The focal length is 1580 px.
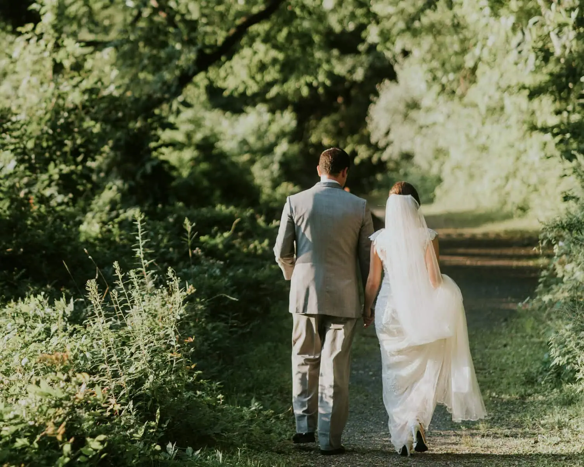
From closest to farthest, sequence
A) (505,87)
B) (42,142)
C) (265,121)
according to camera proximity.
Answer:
(42,142) < (505,87) < (265,121)

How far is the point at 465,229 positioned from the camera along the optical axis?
158 feet

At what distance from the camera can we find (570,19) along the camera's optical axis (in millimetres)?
17766

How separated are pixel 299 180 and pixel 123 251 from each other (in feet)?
158

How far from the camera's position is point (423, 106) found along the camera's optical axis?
55250 millimetres

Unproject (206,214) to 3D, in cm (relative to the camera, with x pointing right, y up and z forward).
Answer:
(-133, 30, 2461)

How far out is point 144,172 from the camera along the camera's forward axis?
26.2m

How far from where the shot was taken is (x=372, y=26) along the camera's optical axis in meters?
39.7

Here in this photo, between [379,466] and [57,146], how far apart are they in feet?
42.0

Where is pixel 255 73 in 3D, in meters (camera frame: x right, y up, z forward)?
(-0.97, 4.29, 42.44)

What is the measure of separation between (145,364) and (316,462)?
57.5 inches

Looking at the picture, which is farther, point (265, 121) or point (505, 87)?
point (265, 121)

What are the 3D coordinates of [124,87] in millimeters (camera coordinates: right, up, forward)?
(-2713, 2355, 25531)

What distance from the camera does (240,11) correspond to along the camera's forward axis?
108 ft

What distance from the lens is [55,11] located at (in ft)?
82.3

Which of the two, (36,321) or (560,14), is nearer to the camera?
(36,321)

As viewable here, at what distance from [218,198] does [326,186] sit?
83.6 ft

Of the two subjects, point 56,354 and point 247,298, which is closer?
point 56,354

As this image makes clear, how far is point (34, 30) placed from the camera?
91.5 feet

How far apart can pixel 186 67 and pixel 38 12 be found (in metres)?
2.92

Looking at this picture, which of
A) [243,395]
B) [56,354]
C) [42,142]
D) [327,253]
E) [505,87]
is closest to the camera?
[56,354]

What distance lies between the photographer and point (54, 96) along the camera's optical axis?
22.7m

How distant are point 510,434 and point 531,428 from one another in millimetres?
328
